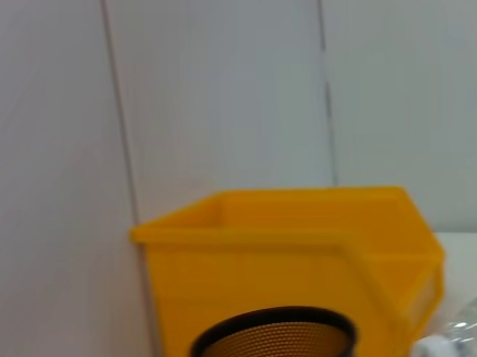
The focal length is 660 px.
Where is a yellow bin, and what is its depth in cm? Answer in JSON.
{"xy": [294, 253], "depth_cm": 47.6}
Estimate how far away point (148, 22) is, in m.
0.55
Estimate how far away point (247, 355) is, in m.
0.36
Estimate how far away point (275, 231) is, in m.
0.48
